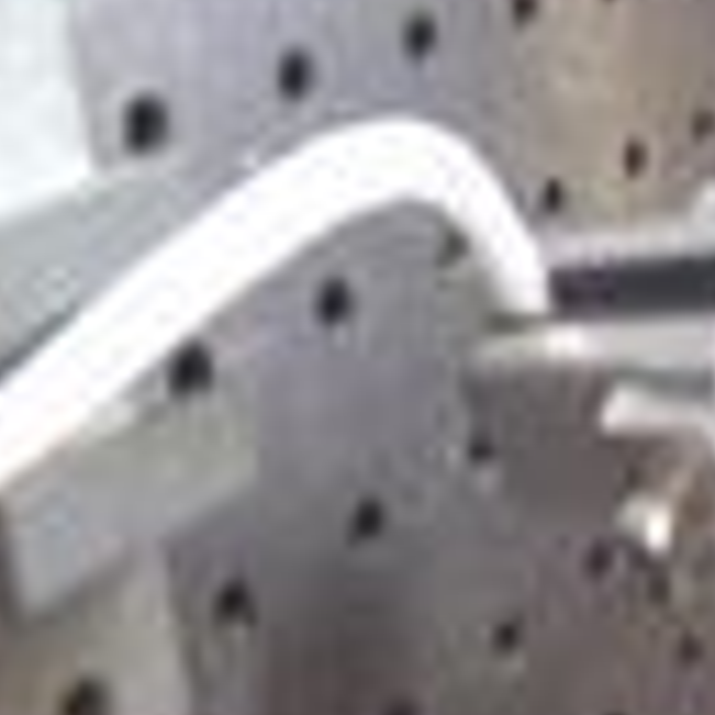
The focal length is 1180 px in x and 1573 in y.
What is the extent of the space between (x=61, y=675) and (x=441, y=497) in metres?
0.068

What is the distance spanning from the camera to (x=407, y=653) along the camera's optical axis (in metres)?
0.178

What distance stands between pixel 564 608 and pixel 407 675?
3.8 centimetres

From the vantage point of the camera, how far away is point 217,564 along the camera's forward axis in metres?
0.155

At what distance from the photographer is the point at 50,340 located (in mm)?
110

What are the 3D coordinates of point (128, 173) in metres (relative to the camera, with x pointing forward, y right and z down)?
(0.114, -0.023, -0.014)

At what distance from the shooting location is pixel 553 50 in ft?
0.651

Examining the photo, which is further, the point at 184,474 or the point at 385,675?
the point at 385,675

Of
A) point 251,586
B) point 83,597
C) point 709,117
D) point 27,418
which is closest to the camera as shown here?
point 27,418

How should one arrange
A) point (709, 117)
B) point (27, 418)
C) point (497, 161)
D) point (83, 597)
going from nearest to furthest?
point (27, 418)
point (83, 597)
point (497, 161)
point (709, 117)

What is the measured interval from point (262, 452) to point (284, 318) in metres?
0.014

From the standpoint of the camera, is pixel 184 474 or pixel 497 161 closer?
pixel 184 474

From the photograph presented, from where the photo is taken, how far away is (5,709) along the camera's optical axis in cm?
13.0

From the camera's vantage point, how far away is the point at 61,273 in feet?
0.356

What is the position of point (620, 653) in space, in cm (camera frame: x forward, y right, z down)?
(21.4, 4.9, 4.1)

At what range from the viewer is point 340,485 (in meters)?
0.168

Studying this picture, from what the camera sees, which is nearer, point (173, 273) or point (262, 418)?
point (173, 273)

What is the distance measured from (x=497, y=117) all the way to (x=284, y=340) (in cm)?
5.1

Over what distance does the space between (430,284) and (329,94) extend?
0.092ft

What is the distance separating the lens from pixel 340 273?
168mm

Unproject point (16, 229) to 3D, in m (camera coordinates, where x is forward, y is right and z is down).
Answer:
(0.105, -0.031, -0.009)

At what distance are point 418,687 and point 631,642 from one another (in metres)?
0.056

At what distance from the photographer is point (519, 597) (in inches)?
7.65
